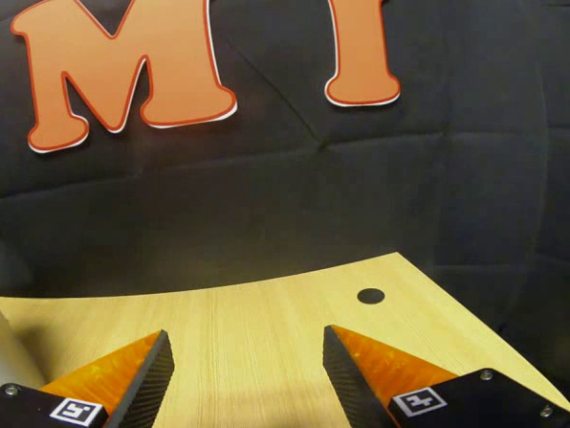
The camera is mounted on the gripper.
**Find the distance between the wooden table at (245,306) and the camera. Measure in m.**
About 0.548 meters.

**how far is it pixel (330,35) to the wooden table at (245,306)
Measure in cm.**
About 55.3 centimeters.

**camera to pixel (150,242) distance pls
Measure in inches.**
About 20.7 inches.

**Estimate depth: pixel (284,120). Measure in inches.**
About 19.4 inches.

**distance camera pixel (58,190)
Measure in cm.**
About 43.4 centimeters.

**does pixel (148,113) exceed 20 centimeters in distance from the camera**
Yes.

